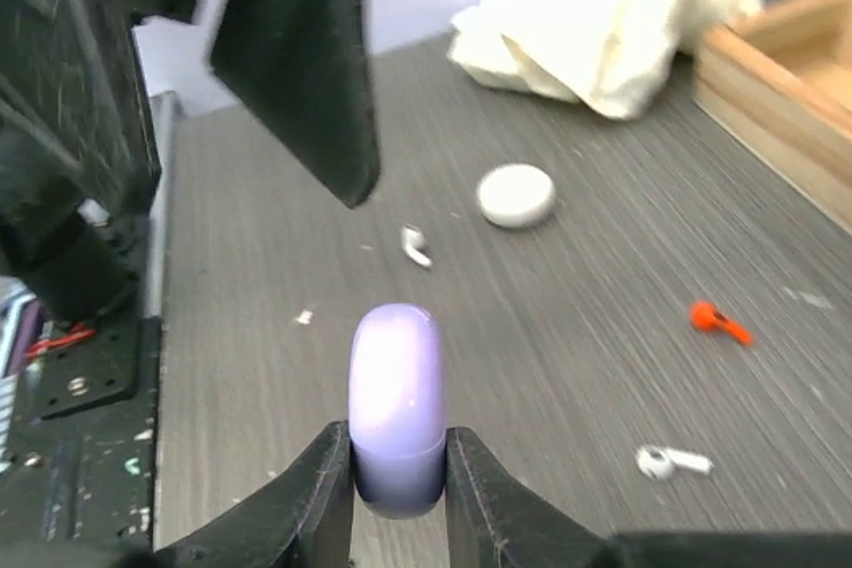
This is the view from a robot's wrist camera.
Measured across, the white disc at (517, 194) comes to 5 cm.
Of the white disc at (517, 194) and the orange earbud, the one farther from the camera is the white disc.
